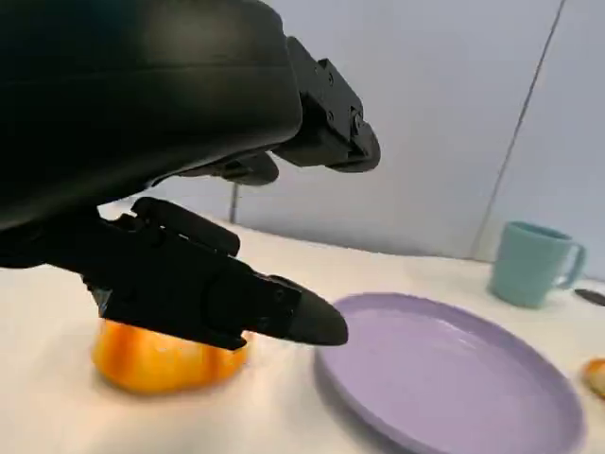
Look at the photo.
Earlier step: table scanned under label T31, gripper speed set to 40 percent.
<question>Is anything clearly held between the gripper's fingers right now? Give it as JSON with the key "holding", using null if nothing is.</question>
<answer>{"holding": null}</answer>
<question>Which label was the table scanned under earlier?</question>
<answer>Label T31</answer>
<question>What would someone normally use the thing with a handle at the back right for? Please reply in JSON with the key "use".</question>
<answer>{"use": "drinking hot or cold beverages"}</answer>
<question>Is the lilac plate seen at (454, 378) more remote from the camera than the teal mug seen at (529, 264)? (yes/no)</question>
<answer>No</answer>
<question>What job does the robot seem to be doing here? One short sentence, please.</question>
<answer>It seems to be handling items on a table set with tableware, perhaps to pick up the orange object.</answer>
